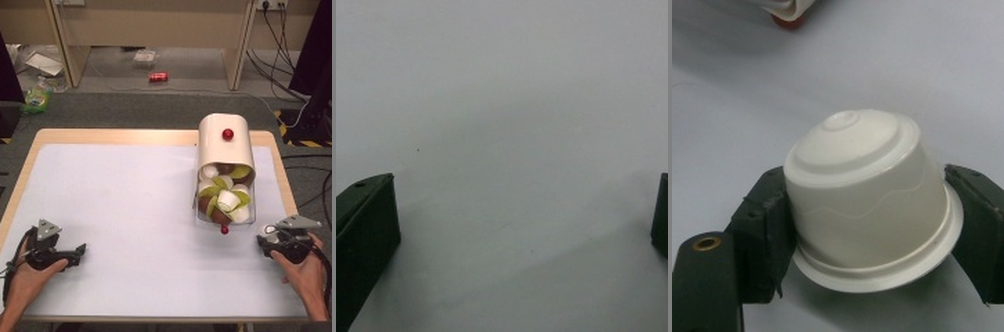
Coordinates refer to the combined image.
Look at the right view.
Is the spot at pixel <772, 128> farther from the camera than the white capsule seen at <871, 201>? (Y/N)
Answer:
Y
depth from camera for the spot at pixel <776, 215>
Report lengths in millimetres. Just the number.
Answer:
75
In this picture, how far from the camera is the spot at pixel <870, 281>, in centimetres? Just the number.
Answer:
7.3
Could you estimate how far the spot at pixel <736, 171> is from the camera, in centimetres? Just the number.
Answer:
11.8
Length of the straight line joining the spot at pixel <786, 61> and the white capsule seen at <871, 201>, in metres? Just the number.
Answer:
0.100
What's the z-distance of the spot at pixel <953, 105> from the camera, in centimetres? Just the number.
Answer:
13.8
